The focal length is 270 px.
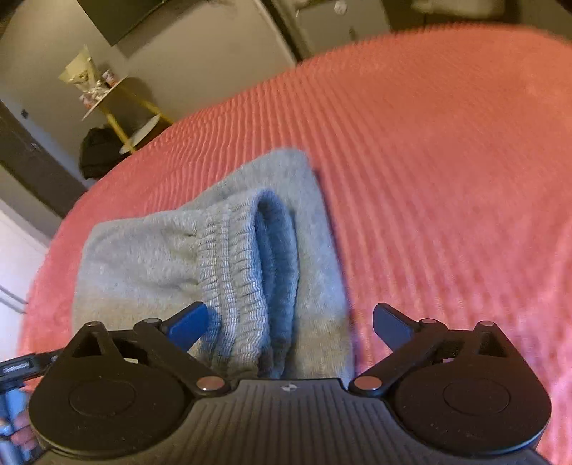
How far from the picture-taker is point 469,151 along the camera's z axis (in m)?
0.188

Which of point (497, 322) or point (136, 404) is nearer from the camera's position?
point (136, 404)

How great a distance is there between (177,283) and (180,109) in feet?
6.319

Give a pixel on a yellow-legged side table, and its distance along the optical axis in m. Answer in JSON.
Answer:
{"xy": [141, 135], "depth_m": 1.533}

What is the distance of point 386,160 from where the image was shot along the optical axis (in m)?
0.221

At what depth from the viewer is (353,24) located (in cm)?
88.9

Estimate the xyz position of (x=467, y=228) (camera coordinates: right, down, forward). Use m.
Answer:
(0.124, -0.009, 0.159)

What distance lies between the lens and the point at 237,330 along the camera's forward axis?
0.123 m

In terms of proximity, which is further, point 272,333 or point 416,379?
point 272,333

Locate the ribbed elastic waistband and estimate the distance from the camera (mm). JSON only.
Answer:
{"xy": [232, 272], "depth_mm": 131}

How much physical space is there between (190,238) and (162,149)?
1.319 ft

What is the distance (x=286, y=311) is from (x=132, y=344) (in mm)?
86

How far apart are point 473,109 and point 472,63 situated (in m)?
0.131

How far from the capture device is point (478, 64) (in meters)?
0.240

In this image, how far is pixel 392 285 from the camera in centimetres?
16.4

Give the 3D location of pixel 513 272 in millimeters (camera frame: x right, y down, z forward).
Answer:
(144, 20, 129)

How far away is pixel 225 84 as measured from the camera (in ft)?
5.066

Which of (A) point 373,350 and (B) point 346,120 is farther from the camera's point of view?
(B) point 346,120

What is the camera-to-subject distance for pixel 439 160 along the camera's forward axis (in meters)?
0.197
